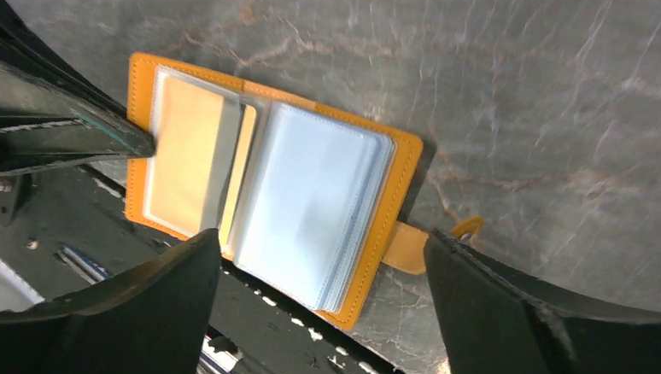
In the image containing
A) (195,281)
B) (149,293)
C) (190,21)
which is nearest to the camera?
(149,293)

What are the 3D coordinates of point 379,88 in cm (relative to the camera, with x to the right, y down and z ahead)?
(2.4, -4.9, 18.4)

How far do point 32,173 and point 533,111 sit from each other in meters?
0.355

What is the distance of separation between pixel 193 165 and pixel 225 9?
0.094 m

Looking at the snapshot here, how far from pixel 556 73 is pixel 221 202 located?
17.2cm

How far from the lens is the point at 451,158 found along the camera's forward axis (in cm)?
17.3

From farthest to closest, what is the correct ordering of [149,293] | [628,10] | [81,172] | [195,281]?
[81,172], [628,10], [195,281], [149,293]

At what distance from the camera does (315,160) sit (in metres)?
0.184

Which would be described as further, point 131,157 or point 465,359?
point 131,157

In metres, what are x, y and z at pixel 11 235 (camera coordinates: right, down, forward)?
(-0.267, 0.040, 0.302)

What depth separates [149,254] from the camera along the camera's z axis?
0.820 ft

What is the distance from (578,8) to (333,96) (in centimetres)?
11.1

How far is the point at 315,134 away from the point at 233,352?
14.6 centimetres

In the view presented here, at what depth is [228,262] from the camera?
0.225 meters

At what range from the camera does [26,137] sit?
0.616 ft

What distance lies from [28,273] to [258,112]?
260mm

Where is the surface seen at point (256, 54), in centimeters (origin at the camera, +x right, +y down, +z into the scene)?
(-4.2, -7.5, 21.0)

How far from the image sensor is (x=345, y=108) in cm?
19.2

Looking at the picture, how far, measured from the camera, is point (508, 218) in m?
0.165

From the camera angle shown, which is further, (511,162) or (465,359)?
(511,162)

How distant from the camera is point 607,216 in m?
0.151

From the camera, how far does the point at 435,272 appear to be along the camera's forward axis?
0.133 meters

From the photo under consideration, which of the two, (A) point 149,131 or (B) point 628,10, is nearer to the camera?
(B) point 628,10
